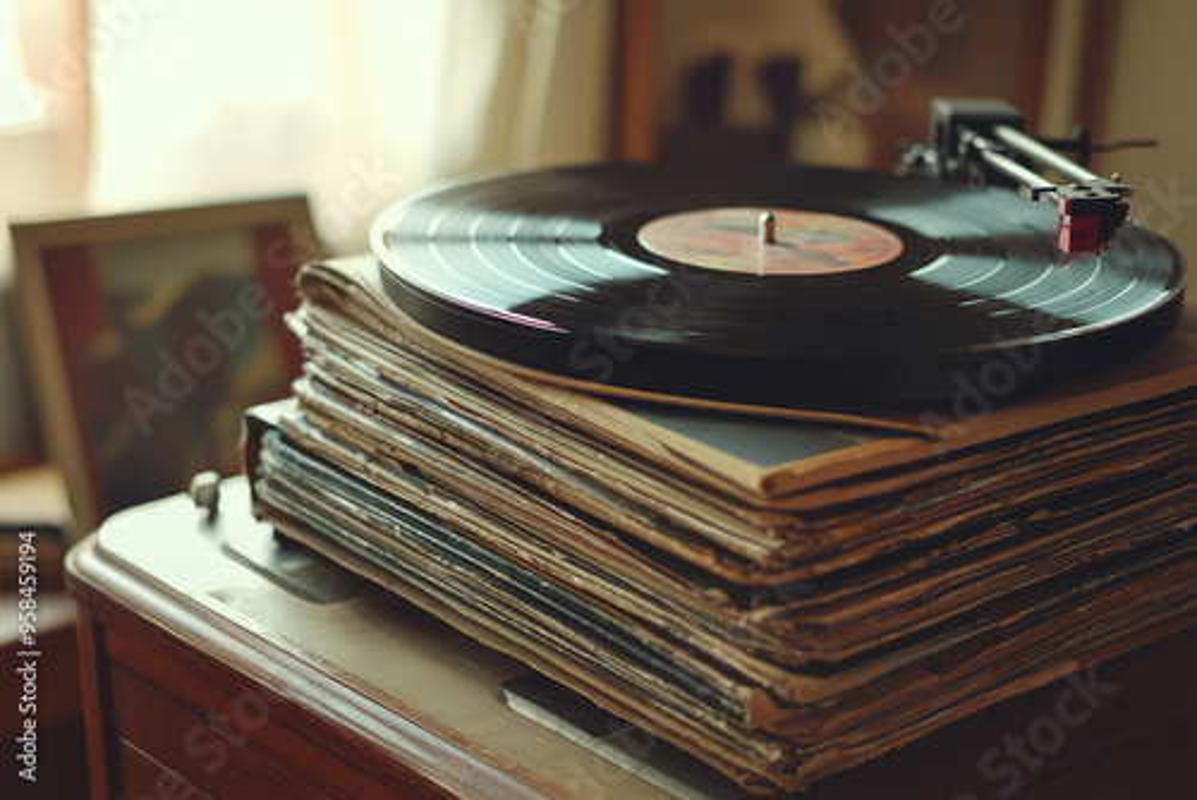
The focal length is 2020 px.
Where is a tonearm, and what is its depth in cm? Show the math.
Location: (1011, 164)
Endpoints: (932, 123), (1126, 214)
Apparent span = √((1126 − 932)² + (214 − 123)²) = 214 px
Real span ≈ 9.1 cm
Distance = focal length × real span / apparent span = 2020 × 9.1 / 214 = 85.9 cm
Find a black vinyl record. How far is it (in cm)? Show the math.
Location: (774, 295)
Endpoints: (379, 252), (1176, 310)
Apparent span = √((1176 − 379)² + (310 − 252)²) = 799 px
Real span ≈ 28.5 cm
Distance = focal length × real span / apparent span = 2020 × 28.5 / 799 = 72.1 cm
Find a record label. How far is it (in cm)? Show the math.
Location: (774, 255)
Endpoints: (638, 235), (901, 247)
Apparent span = √((901 − 638)² + (247 − 235)²) = 263 px
Real span ≈ 10.2 cm
Distance = focal length × real span / apparent span = 2020 × 10.2 / 263 = 78.3 cm
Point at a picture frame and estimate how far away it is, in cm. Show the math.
Location: (156, 338)
Endpoints: (73, 537), (250, 200)
Apparent span = √((250 − 73)² + (537 − 200)²) = 381 px
Real span ≈ 21.8 cm
Distance = focal length × real span / apparent span = 2020 × 21.8 / 381 = 115.6 cm
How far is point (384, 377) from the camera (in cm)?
75.2
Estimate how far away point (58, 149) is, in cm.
116.7
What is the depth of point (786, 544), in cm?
61.8
